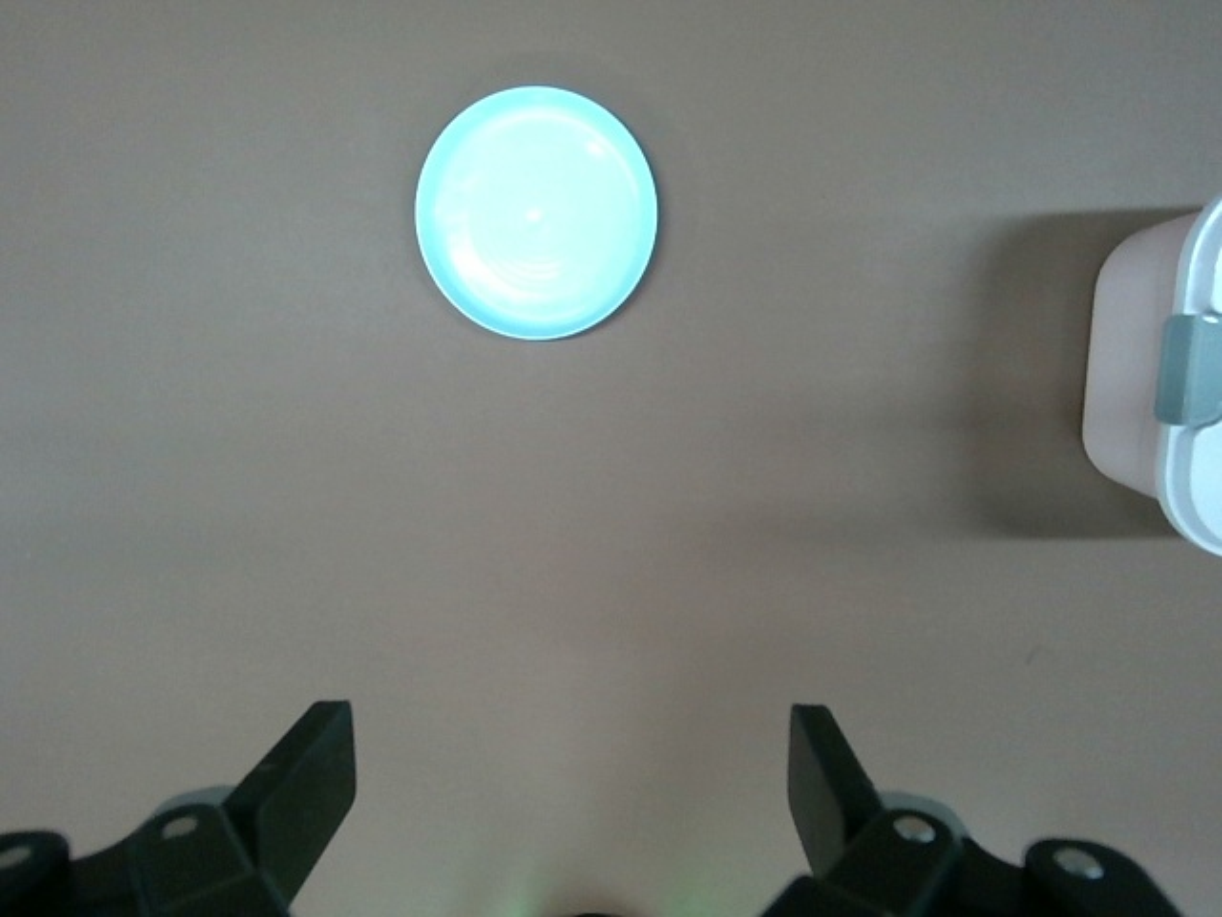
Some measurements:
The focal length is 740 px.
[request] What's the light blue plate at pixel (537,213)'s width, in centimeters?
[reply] Around 19 cm
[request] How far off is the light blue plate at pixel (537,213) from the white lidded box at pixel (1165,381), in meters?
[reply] Around 0.44 m
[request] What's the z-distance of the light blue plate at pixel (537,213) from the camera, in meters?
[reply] Around 0.57 m
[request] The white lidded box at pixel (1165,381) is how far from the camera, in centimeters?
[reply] Around 44 cm
